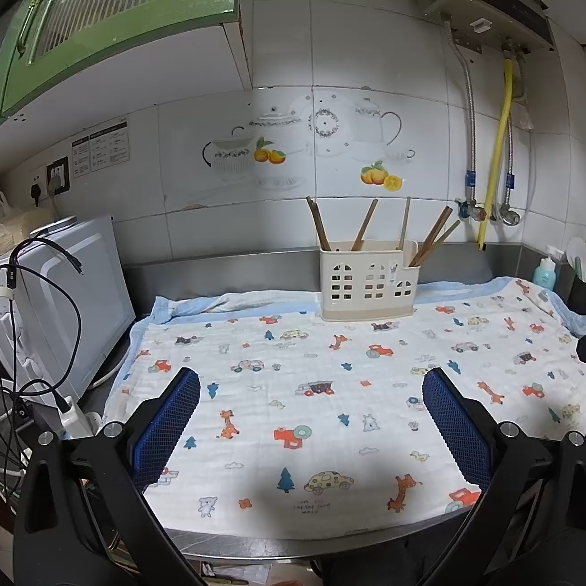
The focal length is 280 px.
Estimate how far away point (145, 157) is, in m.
0.470
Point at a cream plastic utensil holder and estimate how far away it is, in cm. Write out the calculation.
Pixel: (369, 283)
Edge pixels: (369, 240), (371, 318)
Apparent span = sqrt((371 - 369)^2 + (318 - 240)^2) = 78 px
True span: about 15.5 cm
Distance from the camera = focal length * true span / apparent span = 280 * 15.5 / 78 = 55.6 cm
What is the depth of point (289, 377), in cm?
40.1
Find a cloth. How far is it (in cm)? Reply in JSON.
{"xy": [311, 434], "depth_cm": 30.5}
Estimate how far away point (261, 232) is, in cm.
58.5
